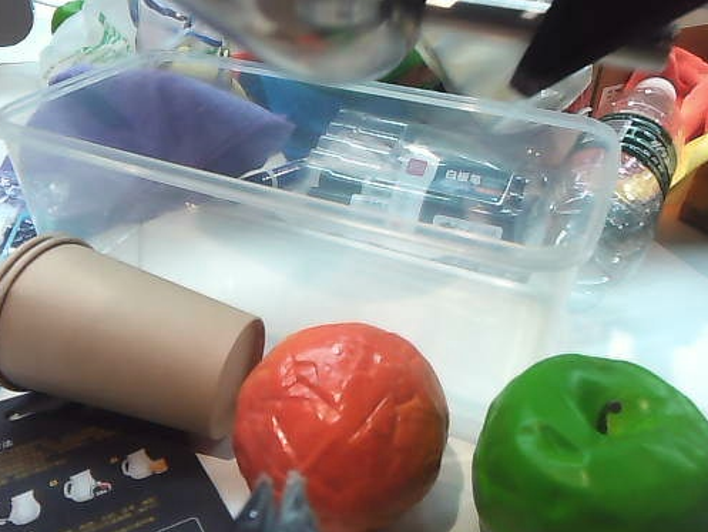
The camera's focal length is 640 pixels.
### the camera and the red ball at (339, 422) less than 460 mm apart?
Yes

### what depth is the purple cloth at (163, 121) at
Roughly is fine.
419 mm

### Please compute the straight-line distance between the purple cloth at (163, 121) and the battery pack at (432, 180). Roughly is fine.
181 mm

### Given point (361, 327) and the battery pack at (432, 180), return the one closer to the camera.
Point (361, 327)

